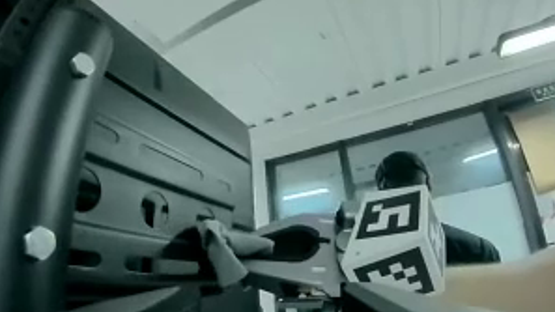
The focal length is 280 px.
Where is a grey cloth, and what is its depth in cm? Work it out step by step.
Location: (225, 245)
Edge pixels: (218, 285), (237, 232)
Span in pixels = √((237 − 218)² + (285 − 232)²) = 56 px
Actual span ≈ 5.4 cm
Depth = focal length × actual span ÷ span in pixels = 280 × 5.4 ÷ 56 = 27.0 cm
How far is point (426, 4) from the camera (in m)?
1.762
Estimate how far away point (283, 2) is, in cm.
154.8
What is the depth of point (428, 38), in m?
2.100
